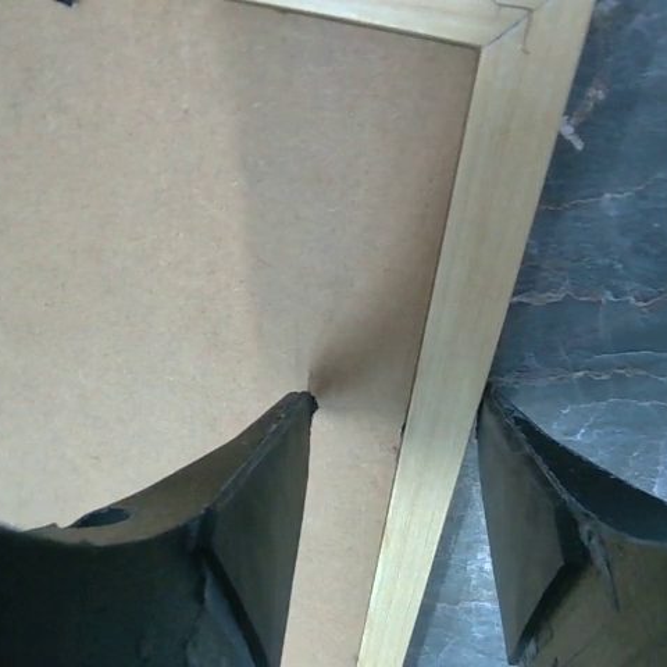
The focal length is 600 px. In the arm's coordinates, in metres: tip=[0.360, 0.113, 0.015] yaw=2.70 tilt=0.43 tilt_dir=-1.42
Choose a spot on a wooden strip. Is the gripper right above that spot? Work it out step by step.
Wooden strip: pixel (530, 59)
Spot straight below the gripper: (395, 395)
Offset right in the image: about 0.025 m
Offset up in the image: about 0.080 m
Image right, in the arm's axes = (cos(yaw), sin(yaw)) = (cos(2.70), sin(2.70)) = (-0.904, 0.427)
Image up, in the arm's axes = (-sin(yaw), cos(yaw)) = (-0.427, -0.904)
Move = offset right * image right + offset up * image up = 0.025 * (-0.904, 0.427) + 0.080 * (-0.427, -0.904) = (-0.057, -0.062) m
Goal = tip + move = (0.360, 0.113) + (-0.057, -0.062) = (0.303, 0.051) m
Distance to move = sqrt((-0.057)^2 + (-0.062)^2) = 0.084 m
Lined up (within 0.02 m)? 0.084 >= 0.02, so no
